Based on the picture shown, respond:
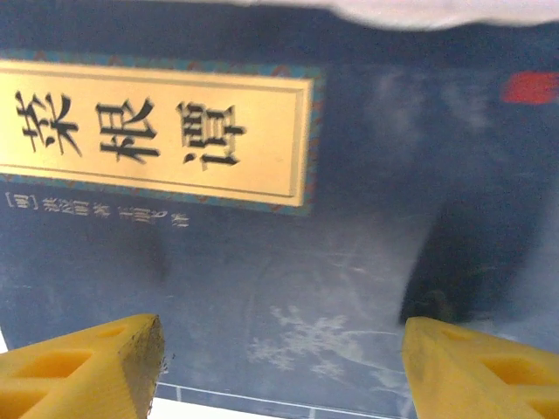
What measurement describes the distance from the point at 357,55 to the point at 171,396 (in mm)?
126

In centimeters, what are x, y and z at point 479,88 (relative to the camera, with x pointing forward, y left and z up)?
(6.8, -4.1, 2.4)

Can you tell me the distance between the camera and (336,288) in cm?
9.3

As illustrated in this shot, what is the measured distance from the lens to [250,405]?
0.120m

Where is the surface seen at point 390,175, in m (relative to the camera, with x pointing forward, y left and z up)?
(0.078, -0.026, 0.008)

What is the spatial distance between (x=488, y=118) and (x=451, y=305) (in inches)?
1.92

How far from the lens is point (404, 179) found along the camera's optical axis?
7.8 centimetres

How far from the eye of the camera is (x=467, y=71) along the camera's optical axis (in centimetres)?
6.7

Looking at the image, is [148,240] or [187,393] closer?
[148,240]

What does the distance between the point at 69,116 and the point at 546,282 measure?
12.3 cm

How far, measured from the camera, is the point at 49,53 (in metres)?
0.075

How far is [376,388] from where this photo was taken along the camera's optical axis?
0.351ft

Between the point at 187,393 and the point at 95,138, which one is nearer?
the point at 95,138

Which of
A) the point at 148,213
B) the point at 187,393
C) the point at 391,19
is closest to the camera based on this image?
the point at 391,19

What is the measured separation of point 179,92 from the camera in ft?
0.247

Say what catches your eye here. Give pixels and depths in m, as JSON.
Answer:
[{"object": "gold title label", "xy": [157, 131], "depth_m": 0.080}]

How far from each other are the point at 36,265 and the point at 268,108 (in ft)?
0.282

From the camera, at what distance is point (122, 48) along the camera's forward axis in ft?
0.237
